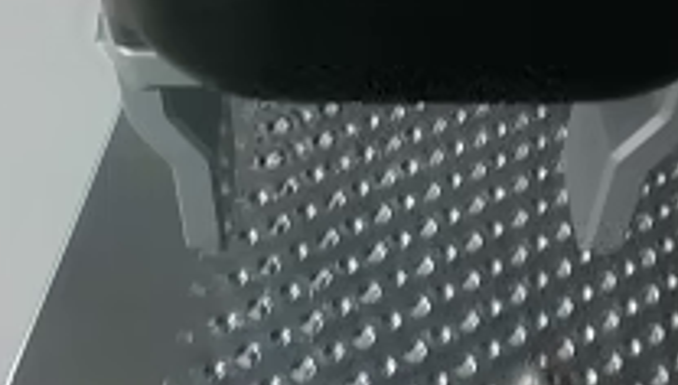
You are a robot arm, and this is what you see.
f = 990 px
nearest to cam (the spot at pixel (262, 119)|the spot at pixel (128, 350)) ... the spot at pixel (128, 350)
nearest to cam (the spot at pixel (353, 122)|the spot at pixel (379, 334)) ... the spot at pixel (379, 334)
estimated depth of the spot at pixel (122, 308) ... 34.6cm
the spot at pixel (294, 360) depth estimate ... 35.3cm
